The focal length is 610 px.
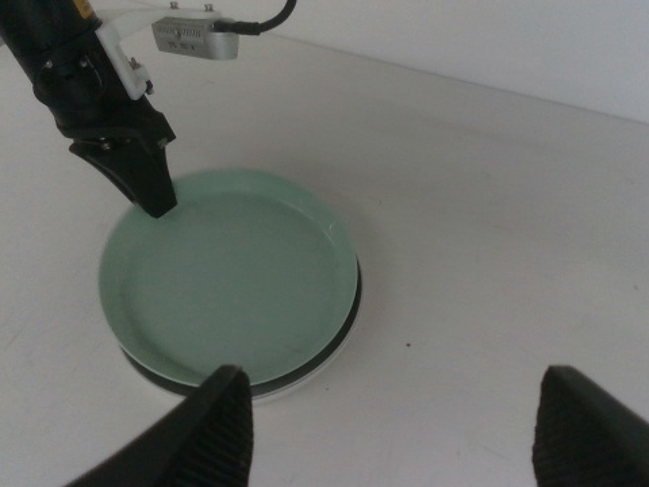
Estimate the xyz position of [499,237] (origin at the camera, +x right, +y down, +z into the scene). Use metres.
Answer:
(0.149, -0.005, 0.514)

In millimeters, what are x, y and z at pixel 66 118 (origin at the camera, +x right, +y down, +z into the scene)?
(-167, -81, 412)

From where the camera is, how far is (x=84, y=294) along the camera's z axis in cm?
50.8

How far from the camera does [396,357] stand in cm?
44.5

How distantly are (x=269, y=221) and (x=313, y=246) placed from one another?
0.154 feet

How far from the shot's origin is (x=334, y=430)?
412 mm

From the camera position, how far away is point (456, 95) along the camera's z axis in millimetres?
649

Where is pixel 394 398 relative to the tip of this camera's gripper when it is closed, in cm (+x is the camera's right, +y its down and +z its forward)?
(3.4, 7.6, 30.6)

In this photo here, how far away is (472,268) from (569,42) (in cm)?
26.2

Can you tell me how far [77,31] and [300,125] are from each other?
0.278m

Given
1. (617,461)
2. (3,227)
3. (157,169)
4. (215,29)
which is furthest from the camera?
(3,227)

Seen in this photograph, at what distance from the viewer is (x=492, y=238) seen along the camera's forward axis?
0.513 m

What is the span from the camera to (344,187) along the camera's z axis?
0.568 m

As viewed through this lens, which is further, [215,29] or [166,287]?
[166,287]

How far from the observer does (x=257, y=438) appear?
414 mm

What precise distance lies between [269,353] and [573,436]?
36.4 centimetres

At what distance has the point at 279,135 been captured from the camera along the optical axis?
620 mm

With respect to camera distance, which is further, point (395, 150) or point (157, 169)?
point (395, 150)

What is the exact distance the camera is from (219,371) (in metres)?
0.110

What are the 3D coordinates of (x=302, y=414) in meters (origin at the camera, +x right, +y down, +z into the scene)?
(-0.015, 0.117, 0.423)

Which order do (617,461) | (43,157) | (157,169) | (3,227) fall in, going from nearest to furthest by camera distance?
(617,461), (157,169), (3,227), (43,157)

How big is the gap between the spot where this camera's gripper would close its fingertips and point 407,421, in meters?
0.310

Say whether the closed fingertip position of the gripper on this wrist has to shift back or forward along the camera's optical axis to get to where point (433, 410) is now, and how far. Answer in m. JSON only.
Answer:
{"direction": "forward", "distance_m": 0.298}

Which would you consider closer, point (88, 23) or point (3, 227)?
point (88, 23)

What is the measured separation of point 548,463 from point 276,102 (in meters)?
0.589

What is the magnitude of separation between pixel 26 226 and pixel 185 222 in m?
0.151

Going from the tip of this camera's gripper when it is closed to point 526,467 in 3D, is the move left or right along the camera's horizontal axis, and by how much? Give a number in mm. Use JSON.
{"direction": "right", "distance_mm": 115}
